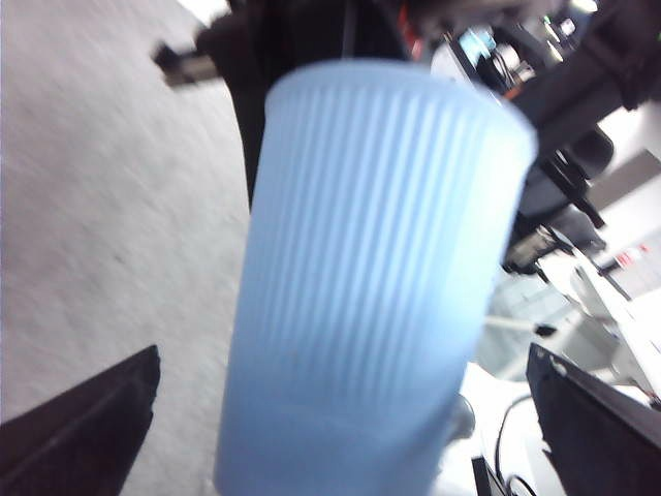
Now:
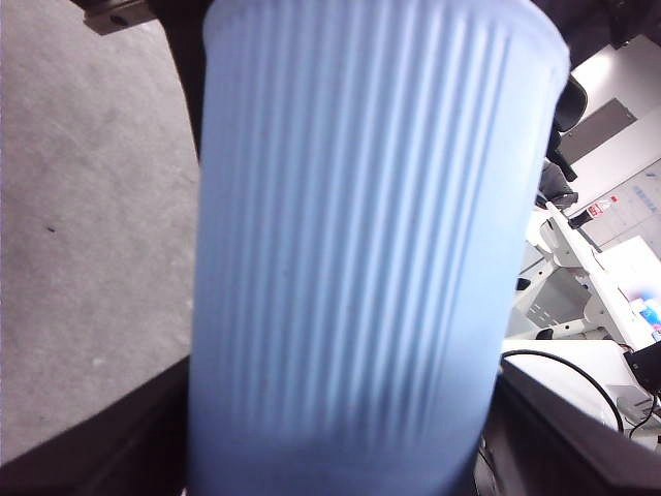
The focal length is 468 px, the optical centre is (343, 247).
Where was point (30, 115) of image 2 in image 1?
[106, 161]
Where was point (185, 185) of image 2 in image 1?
[232, 224]
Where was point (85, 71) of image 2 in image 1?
[151, 124]
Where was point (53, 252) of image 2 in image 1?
[121, 280]
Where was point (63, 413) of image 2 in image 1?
hidden
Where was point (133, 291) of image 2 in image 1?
[185, 317]
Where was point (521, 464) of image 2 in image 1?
on the gripper
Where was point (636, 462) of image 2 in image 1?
on the gripper
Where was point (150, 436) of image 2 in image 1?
on the gripper
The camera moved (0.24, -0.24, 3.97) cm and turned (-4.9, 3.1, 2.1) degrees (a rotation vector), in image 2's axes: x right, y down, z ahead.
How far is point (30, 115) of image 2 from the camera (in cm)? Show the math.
In image 1: (106, 161)
Lens distortion: small
With the camera's turn undone = (106, 161) rotated by (4.9, -3.1, -2.1) degrees = (64, 125)
Shift in x = 64 - 30 = 34 px
Pixels from centre = 64 - 343 = -279 px
Depth = (focal length × move right - pixels from centre × move ahead) / shift = (468 × 0.24 - (-279) × 3.97) / 34 = (112.32 - (-1107.63)) / 34 = 1219.95 / 34 = 35.9 cm
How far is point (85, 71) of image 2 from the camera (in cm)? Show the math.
In image 1: (151, 124)
Lens distortion: small
With the camera's turn undone = (151, 124) rotated by (4.9, -3.1, -2.1) degrees = (110, 85)
Shift in x = 110 - 85 = 25 px
Pixels from centre = 110 - 343 = -233 px
Depth = (focal length × move right - pixels from centre × move ahead) / shift = (468 × 0.24 - (-233) × 3.97) / 25 = (112.32 - (-925.01)) / 25 = 1037.33 / 25 = 41.5 cm
